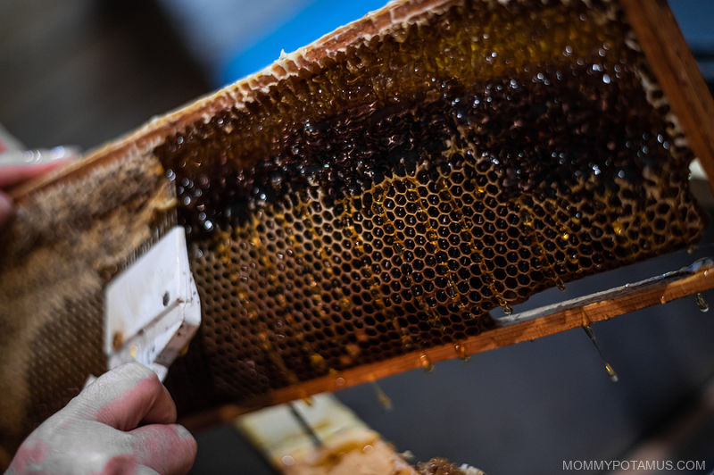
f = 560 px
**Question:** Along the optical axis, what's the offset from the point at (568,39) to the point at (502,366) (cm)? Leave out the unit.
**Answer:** 7.3

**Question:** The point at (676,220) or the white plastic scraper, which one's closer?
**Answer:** point at (676,220)

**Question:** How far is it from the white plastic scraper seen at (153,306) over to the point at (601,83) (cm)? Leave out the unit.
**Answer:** 21.8

